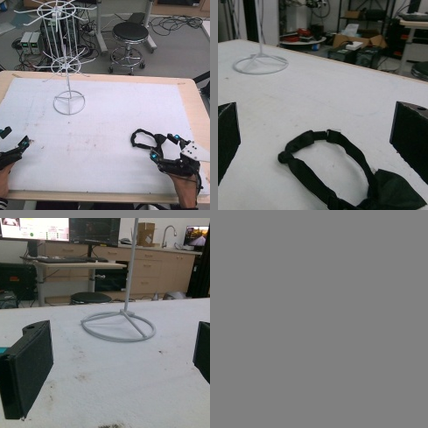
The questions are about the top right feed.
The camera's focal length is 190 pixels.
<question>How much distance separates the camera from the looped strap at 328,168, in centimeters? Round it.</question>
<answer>around 21 centimeters</answer>
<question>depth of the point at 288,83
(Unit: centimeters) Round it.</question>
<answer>around 38 centimeters</answer>
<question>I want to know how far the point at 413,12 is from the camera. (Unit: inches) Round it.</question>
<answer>around 65 inches</answer>
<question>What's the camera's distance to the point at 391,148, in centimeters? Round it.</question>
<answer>around 24 centimeters</answer>
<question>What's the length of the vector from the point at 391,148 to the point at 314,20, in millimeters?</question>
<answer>around 3649 millimeters</answer>
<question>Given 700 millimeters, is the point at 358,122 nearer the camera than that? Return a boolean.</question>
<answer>true</answer>
